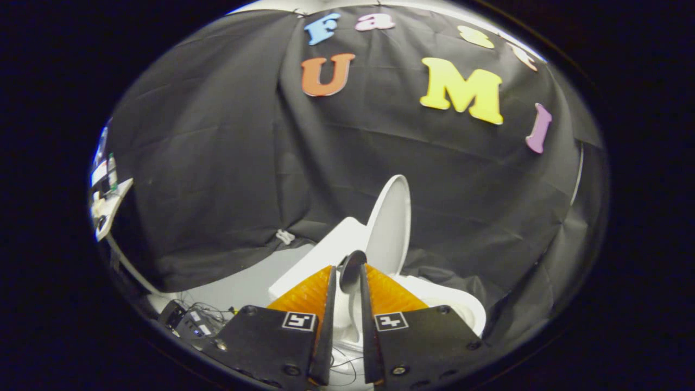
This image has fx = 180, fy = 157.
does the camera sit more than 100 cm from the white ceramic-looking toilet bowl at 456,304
no

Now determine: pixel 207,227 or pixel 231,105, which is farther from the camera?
pixel 207,227

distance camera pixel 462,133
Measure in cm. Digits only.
64.0

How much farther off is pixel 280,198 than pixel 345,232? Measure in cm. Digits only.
74.9

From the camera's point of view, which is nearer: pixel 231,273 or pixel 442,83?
pixel 442,83

